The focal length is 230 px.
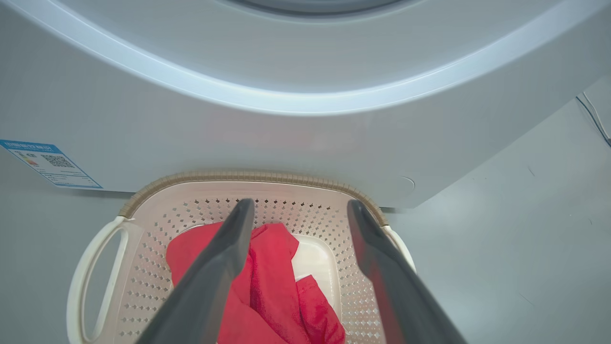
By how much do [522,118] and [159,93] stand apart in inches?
13.11

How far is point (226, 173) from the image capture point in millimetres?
259

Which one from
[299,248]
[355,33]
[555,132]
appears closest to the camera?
[355,33]

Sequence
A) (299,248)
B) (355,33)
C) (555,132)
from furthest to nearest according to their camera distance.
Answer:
(555,132)
(299,248)
(355,33)

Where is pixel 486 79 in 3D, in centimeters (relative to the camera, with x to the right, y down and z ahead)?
(14.4, -7.0, 17.8)

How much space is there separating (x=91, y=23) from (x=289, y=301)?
30.4cm

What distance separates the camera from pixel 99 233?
0.19 meters

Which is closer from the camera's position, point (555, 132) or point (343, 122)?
point (343, 122)

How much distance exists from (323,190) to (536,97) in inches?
8.67

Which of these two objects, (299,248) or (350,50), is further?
(299,248)

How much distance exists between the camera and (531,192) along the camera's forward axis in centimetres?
55.3

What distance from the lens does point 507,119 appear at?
0.727 ft

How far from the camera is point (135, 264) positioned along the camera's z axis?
23.0cm

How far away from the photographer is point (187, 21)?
151 millimetres

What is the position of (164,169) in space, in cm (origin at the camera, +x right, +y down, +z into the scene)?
(-16.7, 0.3, 27.3)

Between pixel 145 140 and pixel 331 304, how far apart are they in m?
0.30

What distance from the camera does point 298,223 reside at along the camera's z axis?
33.4cm

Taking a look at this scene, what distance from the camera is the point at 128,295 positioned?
0.22m

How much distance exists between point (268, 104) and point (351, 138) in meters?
0.09

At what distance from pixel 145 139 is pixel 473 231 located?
560 mm

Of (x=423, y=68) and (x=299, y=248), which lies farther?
(x=299, y=248)

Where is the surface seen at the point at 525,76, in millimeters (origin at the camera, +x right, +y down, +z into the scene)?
(177, -73, 177)

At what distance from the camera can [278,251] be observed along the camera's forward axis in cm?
29.5
